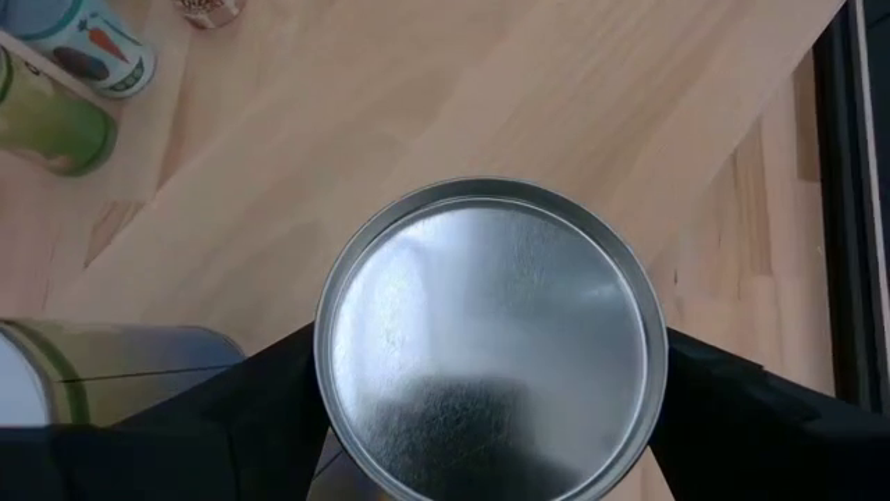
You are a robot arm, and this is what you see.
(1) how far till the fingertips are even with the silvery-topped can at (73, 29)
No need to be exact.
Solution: approx. 26 cm
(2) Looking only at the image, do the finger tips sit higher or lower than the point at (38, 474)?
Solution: higher
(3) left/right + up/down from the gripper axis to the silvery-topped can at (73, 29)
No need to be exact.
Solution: 27 cm to the left and 9 cm up
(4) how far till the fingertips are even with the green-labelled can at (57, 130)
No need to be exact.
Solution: approx. 25 cm
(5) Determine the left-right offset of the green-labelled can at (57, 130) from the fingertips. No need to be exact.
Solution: 30 cm to the left
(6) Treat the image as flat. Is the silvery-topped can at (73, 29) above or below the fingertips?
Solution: above
